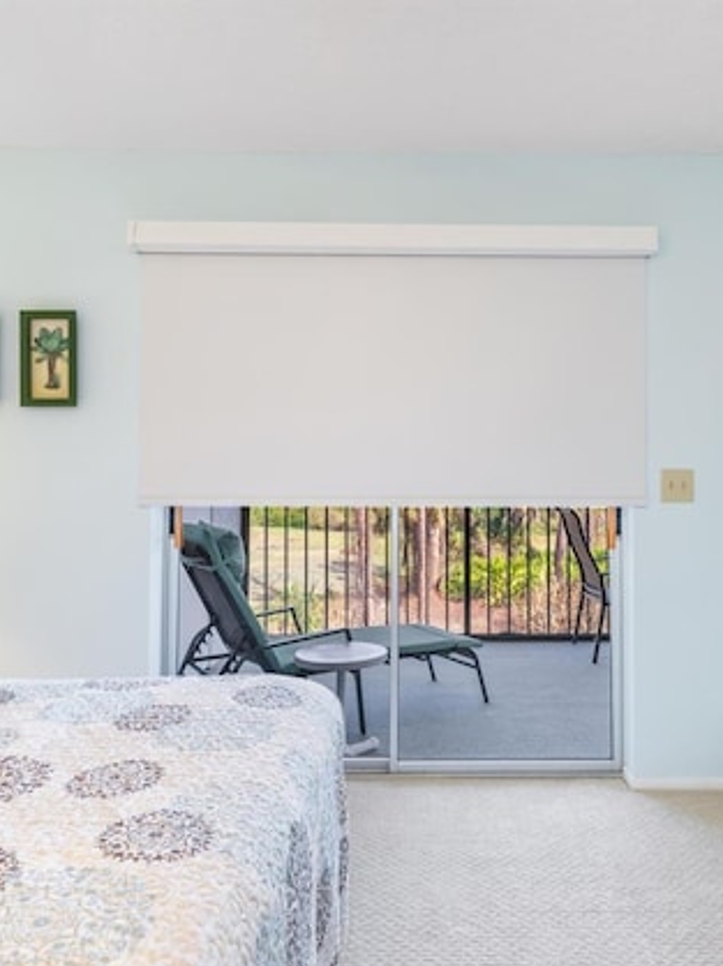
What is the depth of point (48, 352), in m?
2.83
